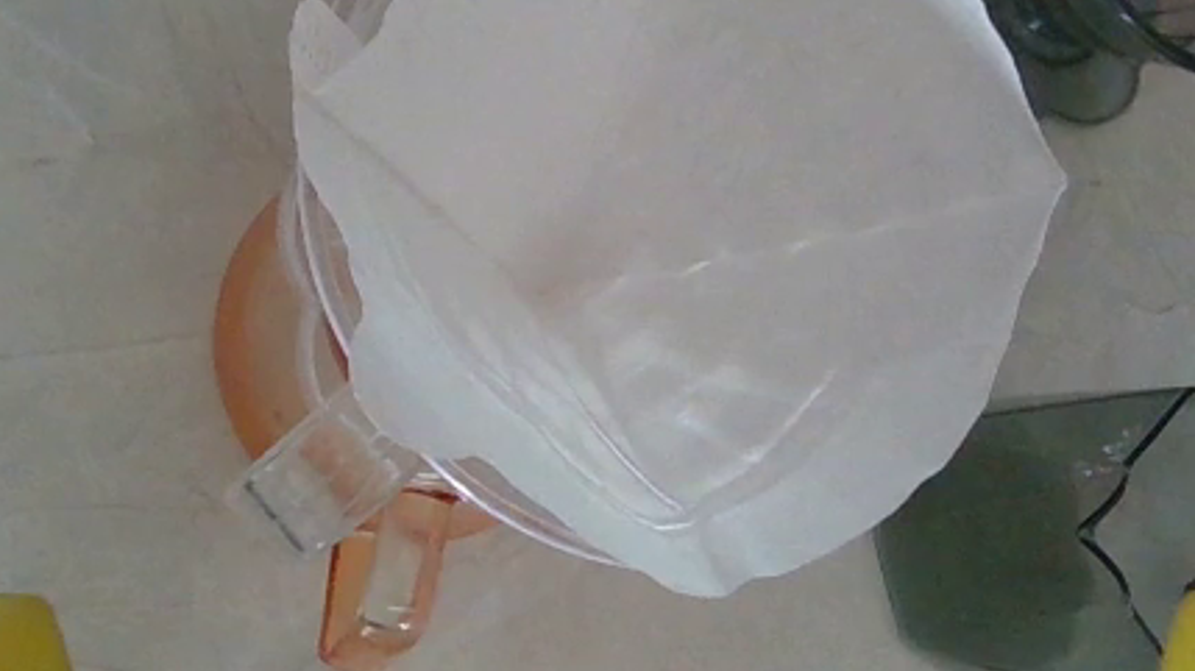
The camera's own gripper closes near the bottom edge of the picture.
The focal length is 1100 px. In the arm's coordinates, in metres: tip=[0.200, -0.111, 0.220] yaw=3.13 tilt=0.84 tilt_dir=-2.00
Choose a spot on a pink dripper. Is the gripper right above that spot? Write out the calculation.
Pink dripper: pixel (385, 586)
Spot straight below the gripper: (276, 599)
Error right in the image ≈ 0.015 m
Error up in the image ≈ 0.004 m
Image right, in the arm's axes = (cos(yaw), sin(yaw)) = (cos(3.13), sin(3.13)) = (-1.000, 0.012)
Image up, in the arm's axes = (-sin(yaw), cos(yaw)) = (-0.012, -1.000)
Move = error right * image right + error up * image up = 0.015 * (-1.000, 0.012) + 0.004 * (-0.012, -1.000) = (-0.015, -0.004) m
Goal = tip + move = (0.200, -0.111) + (-0.015, -0.004) = (0.185, -0.115) m
Distance to move = sqrt((-0.015)^2 + (-0.004)^2) = 0.016 m
Lined up (within 0.02 m)? 0.016 < 0.02, so yes
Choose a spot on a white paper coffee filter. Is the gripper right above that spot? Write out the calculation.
White paper coffee filter: pixel (678, 185)
Spot straight below the gripper: (276, 599)
Error right in the image ≈ 0.041 m
Error up in the image ≈ 0.068 m
Image right, in the arm's axes = (cos(yaw), sin(yaw)) = (cos(3.13), sin(3.13)) = (-1.000, 0.012)
Image up, in the arm's axes = (-sin(yaw), cos(yaw)) = (-0.012, -1.000)
Move = error right * image right + error up * image up = 0.041 * (-1.000, 0.012) + 0.068 * (-0.012, -1.000) = (-0.042, -0.068) m
Goal = tip + move = (0.200, -0.111) + (-0.042, -0.068) = (0.158, -0.179) m
Distance to move = sqrt((-0.042)^2 + (-0.068)^2) = 0.080 m
Lined up (within 0.02 m)? 0.080 >= 0.02, so no
